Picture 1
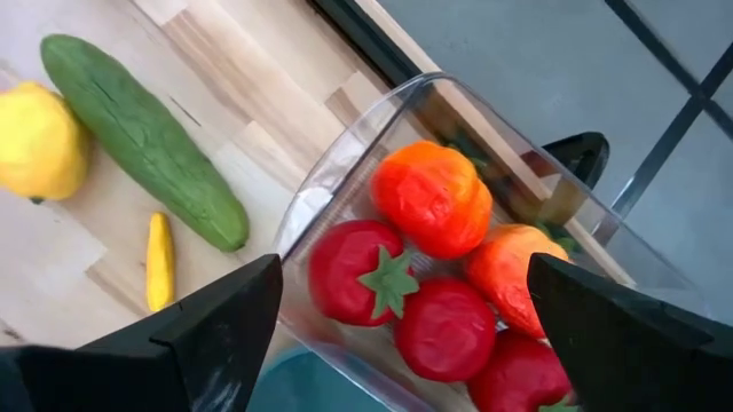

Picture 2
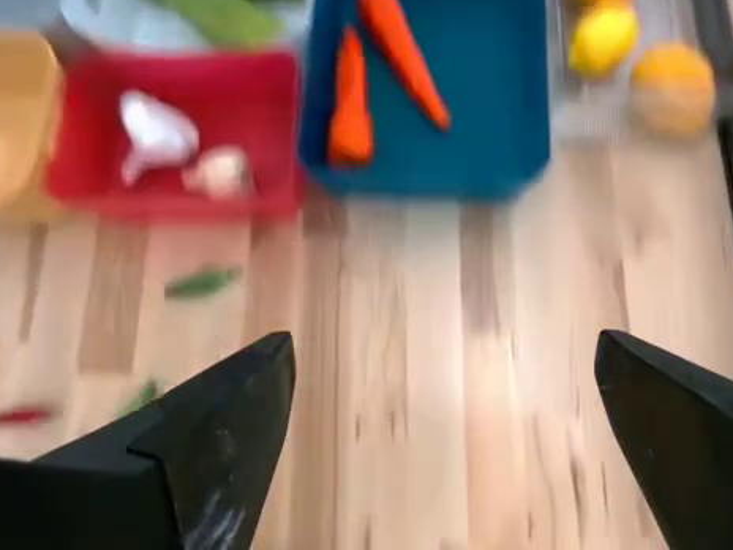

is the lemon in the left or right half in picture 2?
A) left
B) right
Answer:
B
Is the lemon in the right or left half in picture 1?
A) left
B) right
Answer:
A
